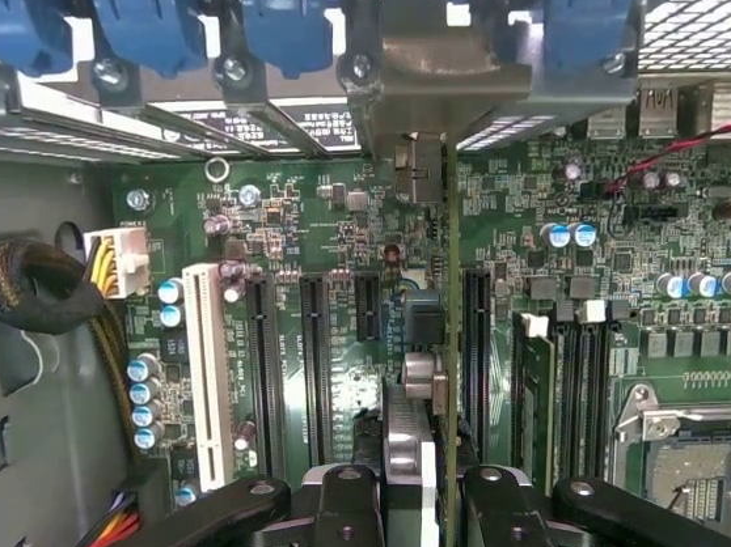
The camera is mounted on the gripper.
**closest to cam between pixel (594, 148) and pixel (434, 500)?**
Pixel (434, 500)

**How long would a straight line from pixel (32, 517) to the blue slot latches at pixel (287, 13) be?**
16.9 cm

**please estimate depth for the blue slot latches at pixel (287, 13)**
7.0 cm

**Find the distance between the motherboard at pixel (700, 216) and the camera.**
19.1 cm

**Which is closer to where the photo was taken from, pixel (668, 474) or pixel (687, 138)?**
Pixel (687, 138)

